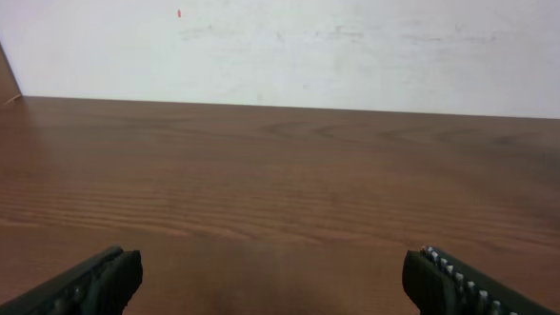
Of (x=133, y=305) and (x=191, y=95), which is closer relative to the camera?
(x=133, y=305)

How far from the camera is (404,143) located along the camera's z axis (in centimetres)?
50.8

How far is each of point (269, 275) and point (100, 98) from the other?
0.543 meters

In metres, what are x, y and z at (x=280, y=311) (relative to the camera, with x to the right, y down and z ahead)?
(0.000, 0.127, 0.255)

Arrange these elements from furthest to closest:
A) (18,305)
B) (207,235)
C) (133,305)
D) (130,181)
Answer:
(130,181), (207,235), (133,305), (18,305)

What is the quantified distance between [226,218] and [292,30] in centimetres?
36.0

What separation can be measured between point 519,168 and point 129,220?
0.531m

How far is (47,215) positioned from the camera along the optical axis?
1.105 feet

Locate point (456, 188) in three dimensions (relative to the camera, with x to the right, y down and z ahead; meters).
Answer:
(0.231, 0.041, 0.407)

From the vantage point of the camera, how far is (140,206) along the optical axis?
0.358 meters

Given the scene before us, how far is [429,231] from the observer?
33.9 centimetres

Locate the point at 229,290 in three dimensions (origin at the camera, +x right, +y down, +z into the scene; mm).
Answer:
(-45, 116, 269)

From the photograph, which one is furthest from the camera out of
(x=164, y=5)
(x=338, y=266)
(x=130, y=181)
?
(x=164, y=5)

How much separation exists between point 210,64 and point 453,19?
0.435 metres

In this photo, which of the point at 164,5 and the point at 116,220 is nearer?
the point at 116,220

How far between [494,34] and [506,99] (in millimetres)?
134

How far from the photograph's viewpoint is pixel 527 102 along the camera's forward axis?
600mm

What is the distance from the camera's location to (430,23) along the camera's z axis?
52.9 centimetres

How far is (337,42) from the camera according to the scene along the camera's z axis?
550 millimetres

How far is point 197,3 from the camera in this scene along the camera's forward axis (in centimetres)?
52.3

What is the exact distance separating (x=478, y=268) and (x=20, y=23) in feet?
2.599

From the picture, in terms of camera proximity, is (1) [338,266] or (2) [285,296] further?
(1) [338,266]

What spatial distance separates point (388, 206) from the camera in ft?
1.220
